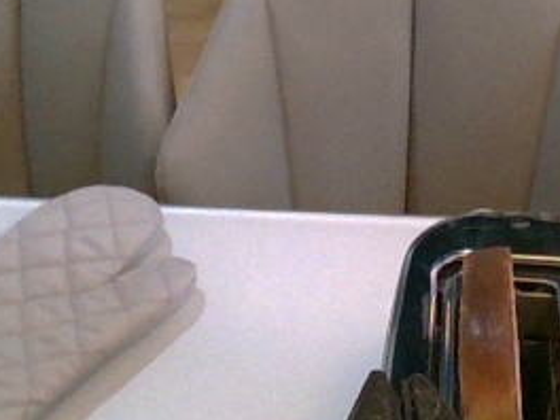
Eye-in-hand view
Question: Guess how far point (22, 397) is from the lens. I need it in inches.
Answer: 21.4 inches

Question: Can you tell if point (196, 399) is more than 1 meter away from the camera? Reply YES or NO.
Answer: NO

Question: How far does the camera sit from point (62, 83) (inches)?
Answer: 37.7 inches

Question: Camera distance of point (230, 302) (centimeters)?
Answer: 65.7 centimeters

